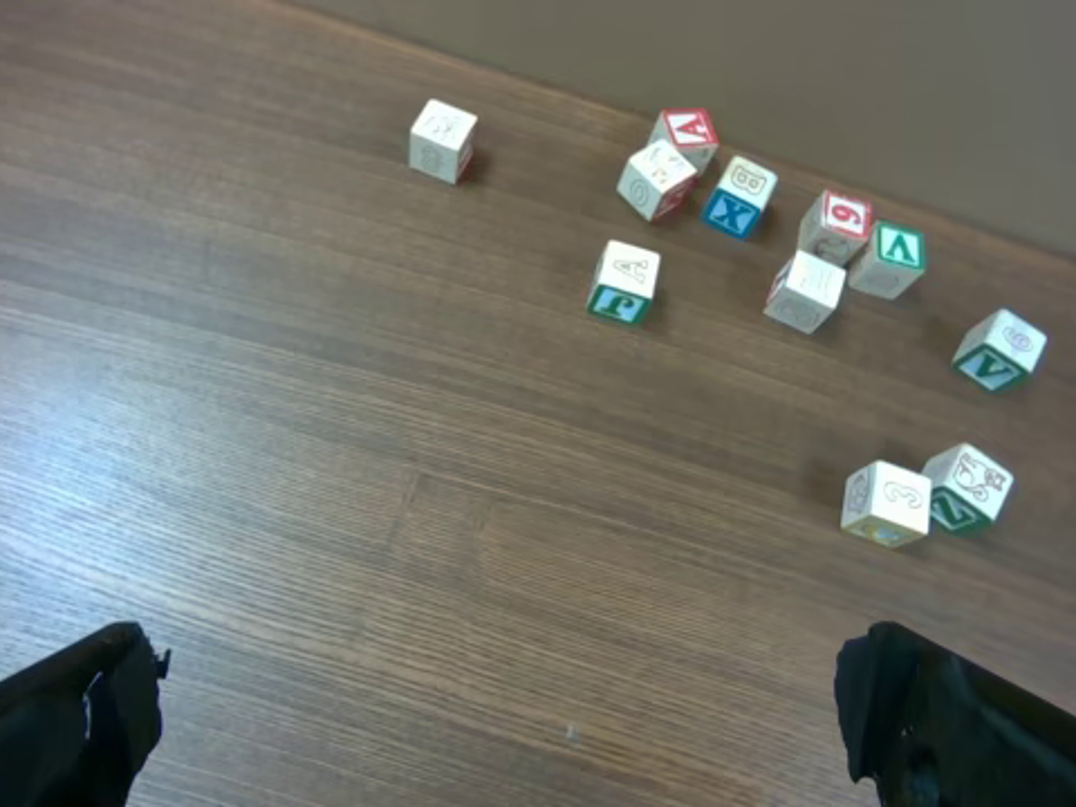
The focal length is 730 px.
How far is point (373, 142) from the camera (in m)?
0.45
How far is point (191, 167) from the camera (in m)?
0.42
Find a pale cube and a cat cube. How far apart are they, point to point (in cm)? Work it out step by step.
Pale cube: pixel (805, 292), depth ≈ 40.3 cm
Cat cube: pixel (442, 133), depth ≈ 41.6 cm
Offset in the image plane ≈ 22.3 cm
Depth offset = 41.6 - 40.3 = 1.3 cm
Straight-line distance = sqrt(offset in the image plane^2 + depth offset^2) = sqrt(22.3^2 + 1.3^2) = 22.3 cm
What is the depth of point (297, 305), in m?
0.39
